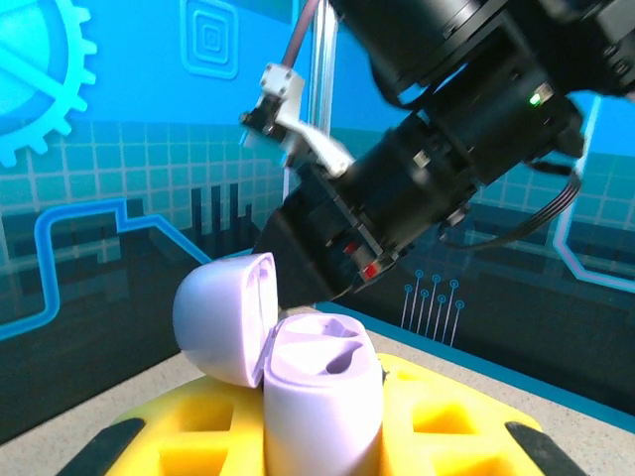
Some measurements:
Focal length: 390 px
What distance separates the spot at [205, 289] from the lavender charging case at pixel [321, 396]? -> 0.027 m.
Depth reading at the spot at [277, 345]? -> 0.069 m.
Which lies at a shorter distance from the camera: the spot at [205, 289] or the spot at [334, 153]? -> The spot at [205, 289].
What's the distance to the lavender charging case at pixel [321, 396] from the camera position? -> 0.056 m.
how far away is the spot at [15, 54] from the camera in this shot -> 0.419 m.
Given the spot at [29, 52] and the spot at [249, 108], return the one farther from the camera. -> The spot at [249, 108].
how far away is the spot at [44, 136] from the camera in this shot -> 0.457 m.
